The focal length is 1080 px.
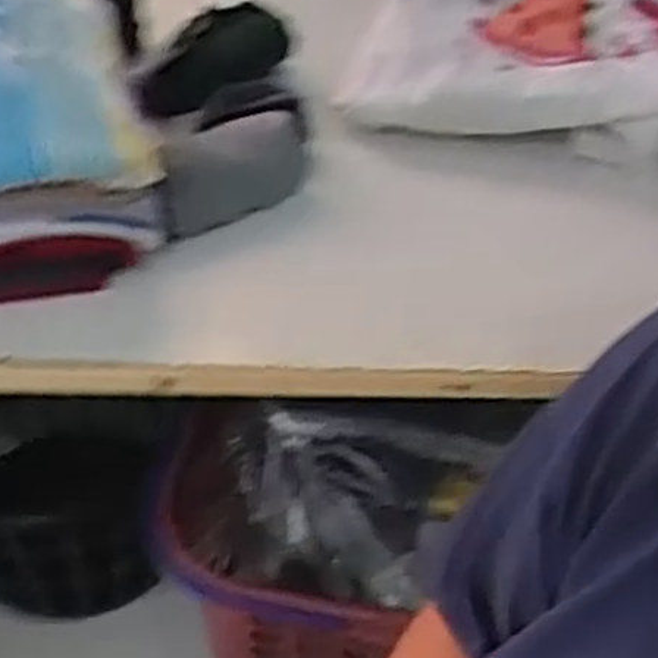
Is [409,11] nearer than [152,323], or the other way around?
[152,323]

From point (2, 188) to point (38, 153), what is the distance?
2.6cm

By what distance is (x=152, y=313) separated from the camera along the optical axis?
63.8cm

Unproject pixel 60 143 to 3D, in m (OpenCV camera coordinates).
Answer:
(-0.140, -0.097, 0.575)

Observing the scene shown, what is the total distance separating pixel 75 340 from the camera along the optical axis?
63.2 centimetres

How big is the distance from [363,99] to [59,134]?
0.238 meters

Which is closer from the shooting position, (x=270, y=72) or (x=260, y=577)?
(x=270, y=72)

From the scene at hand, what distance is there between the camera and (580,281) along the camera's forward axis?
27.71 inches

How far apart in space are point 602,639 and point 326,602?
55.8cm

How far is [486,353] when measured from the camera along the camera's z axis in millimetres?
696

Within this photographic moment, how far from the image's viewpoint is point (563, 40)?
30.01 inches

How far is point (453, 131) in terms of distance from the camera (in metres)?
0.737

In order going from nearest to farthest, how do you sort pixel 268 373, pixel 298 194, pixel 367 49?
pixel 268 373
pixel 298 194
pixel 367 49

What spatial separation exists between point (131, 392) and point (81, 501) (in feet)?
1.420

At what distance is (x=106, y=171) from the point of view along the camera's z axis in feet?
1.939

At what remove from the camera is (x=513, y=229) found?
707 millimetres

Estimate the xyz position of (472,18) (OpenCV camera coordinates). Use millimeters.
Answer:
(103, -222, 784)

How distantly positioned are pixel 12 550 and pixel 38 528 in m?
0.066

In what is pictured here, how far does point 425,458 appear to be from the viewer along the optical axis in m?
0.893

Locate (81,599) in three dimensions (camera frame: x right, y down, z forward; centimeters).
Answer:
(-26.5, 29.0, 114.8)

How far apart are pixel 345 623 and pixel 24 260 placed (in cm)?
40.2

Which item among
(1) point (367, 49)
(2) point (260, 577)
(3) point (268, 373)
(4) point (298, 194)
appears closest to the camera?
(3) point (268, 373)

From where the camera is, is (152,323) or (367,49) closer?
(152,323)
